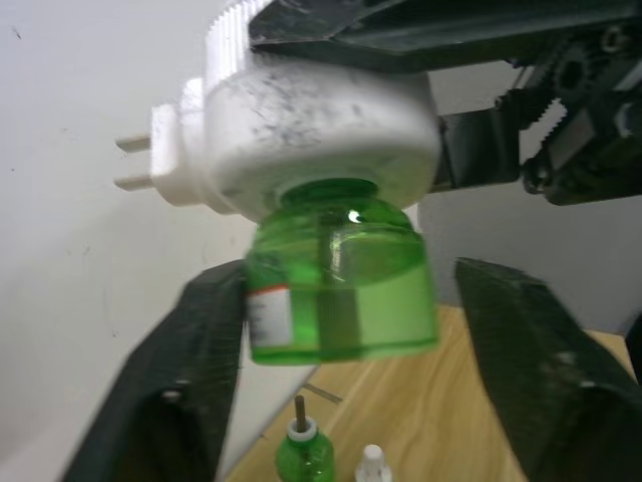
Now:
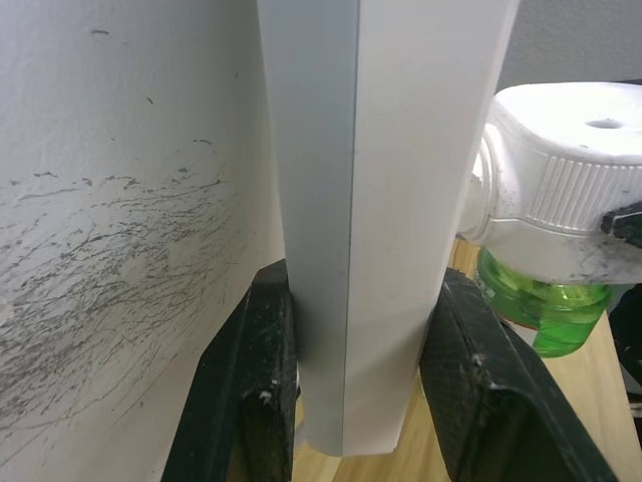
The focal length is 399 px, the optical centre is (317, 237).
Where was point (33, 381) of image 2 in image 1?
out of view
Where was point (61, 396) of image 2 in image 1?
out of view
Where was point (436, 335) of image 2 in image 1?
on the gripper
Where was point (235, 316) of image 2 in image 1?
on the gripper
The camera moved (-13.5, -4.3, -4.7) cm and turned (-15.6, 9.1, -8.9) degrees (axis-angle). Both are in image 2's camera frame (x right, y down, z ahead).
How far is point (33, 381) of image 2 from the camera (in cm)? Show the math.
Same point in image 1: out of view, so can't triangulate
Depth ≈ 7.4 cm
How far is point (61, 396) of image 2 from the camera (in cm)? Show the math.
Same point in image 1: out of view, so can't triangulate
Depth ≈ 8.2 cm
